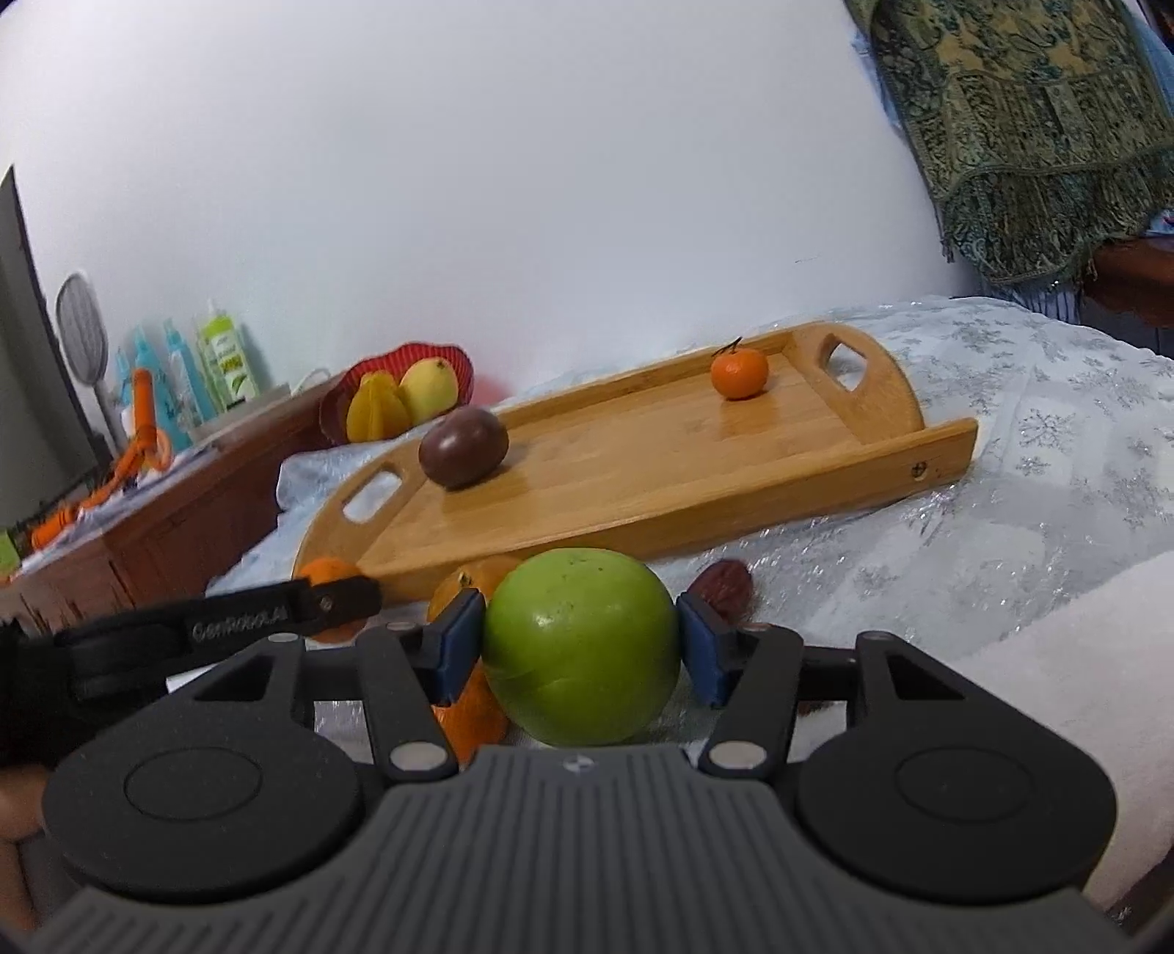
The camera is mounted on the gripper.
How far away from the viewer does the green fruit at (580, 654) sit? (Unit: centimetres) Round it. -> Depth: 11 centimetres.
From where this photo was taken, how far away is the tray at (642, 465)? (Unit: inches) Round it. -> Estimated at 12 inches.
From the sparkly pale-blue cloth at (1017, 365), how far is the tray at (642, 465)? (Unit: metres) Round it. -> Approximately 0.26 metres.
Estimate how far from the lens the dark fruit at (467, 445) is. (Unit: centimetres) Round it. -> Looks like 37 centimetres.
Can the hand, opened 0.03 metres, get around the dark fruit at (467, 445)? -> nope
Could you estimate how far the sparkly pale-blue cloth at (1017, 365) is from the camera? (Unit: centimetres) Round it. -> I'd estimate 27 centimetres.
